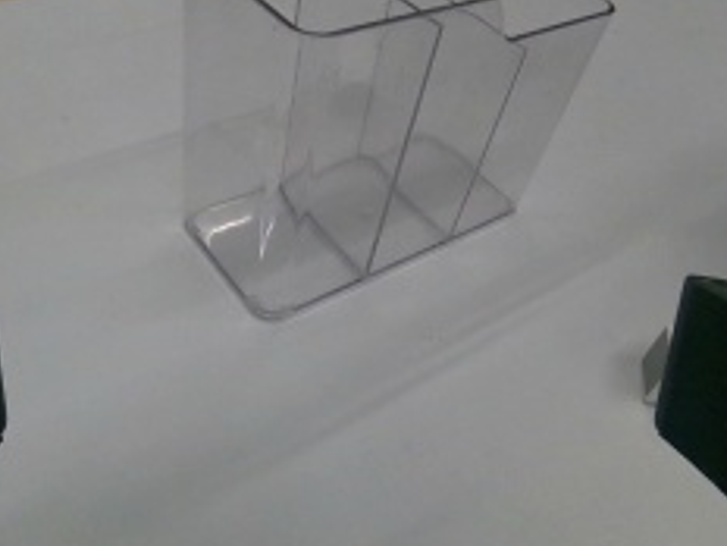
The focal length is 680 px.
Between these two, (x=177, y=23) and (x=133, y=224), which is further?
(x=177, y=23)

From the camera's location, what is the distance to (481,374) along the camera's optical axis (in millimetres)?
227

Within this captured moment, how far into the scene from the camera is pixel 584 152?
33.3 cm

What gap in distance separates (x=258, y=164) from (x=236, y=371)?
0.06 metres

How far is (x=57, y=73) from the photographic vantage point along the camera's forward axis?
0.30 meters

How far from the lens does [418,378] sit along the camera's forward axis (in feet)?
0.72

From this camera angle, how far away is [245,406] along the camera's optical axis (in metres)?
0.20

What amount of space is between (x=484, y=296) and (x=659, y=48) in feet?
0.84

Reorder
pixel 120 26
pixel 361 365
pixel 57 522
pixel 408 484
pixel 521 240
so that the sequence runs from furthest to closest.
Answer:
1. pixel 120 26
2. pixel 521 240
3. pixel 361 365
4. pixel 408 484
5. pixel 57 522

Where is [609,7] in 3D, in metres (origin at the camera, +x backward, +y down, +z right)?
(-0.227, -0.084, 0.077)

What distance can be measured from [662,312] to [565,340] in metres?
0.05

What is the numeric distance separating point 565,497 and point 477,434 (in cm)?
3.0

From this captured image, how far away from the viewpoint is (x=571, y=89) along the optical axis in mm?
244

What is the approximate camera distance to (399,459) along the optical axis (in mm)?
198

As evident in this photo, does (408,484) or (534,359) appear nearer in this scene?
(408,484)

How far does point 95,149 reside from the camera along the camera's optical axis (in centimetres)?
26.6

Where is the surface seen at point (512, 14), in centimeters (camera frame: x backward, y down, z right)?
(-25.1, -9.2, 5.2)

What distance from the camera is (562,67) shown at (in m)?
0.23

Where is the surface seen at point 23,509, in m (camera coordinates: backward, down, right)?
(-0.164, 0.061, -0.087)

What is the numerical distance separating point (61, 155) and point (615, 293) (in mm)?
221

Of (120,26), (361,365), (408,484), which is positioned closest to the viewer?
(408,484)

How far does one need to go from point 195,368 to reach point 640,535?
13.7cm

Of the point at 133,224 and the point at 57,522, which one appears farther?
the point at 133,224
